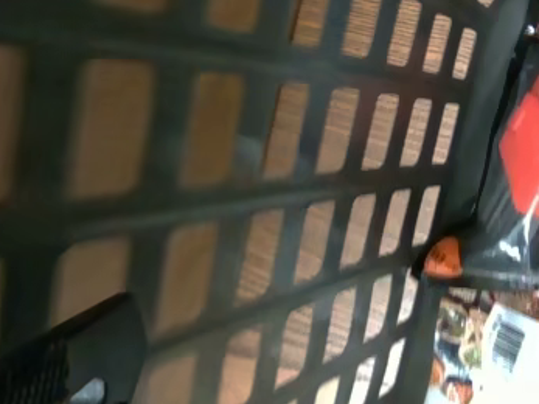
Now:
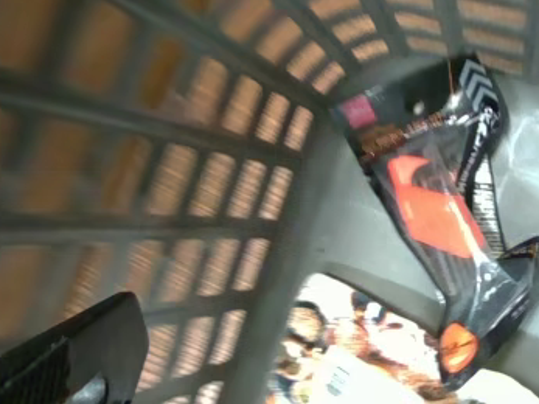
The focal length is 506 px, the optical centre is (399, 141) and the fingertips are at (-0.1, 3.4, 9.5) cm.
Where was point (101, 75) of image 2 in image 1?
[247, 9]
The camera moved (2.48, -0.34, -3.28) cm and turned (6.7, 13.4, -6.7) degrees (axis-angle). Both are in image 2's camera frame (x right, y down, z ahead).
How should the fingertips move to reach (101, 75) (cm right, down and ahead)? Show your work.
Match in image 1: (247, 9)
Lens distortion: small
Corrected for the turn = (247, 9) rotated by (-6.7, -13.4, 6.7) degrees = (127, 36)
Parallax in y = 36 - 75 = -39 px
Pixels from centre = 36 - 141 = -105 px
Depth = (focal length · move down - pixels from centre · move ahead) / parallax = (506 · (-0.34) - (-105) · (-3.28)) / (-39) = (-172.04 - 344.4) / (-39) = -516.44 / (-39) = 13.2 cm
Right of the camera = (x - centre x) · depth / focal length = (101 - 399) · 13.2 / 506 = -7.8 cm
Down from the camera = (y - centre y) · depth / focal length = (75 - 141) · 13.2 / 506 = -1.7 cm
From the fingertips = (right, down, depth) - fingertips = (-7.8, -1.7, 13.2) - (-0.1, 3.4, 9.5) = (-7.7, -5.1, 3.7) cm
If I closed now, would that point be between the fingertips? no
